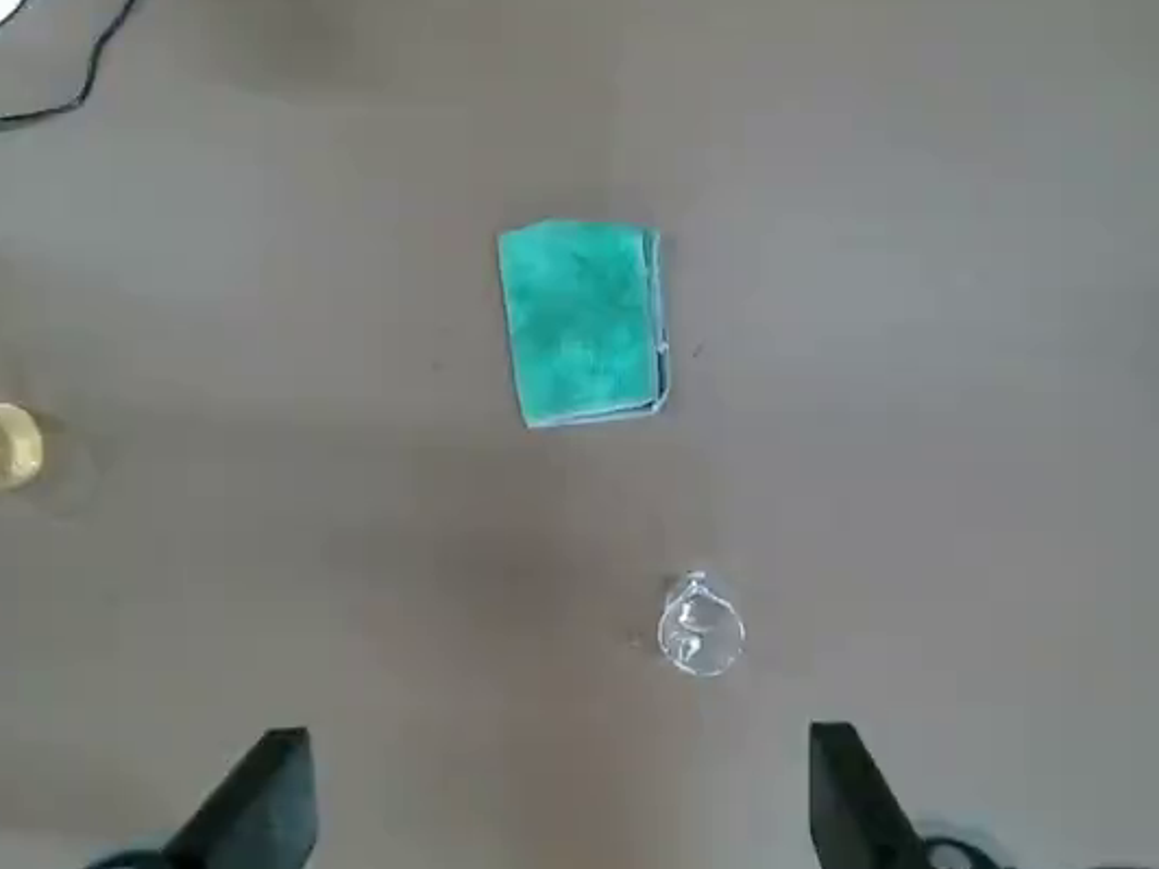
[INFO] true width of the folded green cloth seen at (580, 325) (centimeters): 11.7
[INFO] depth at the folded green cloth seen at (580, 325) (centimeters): 62.7
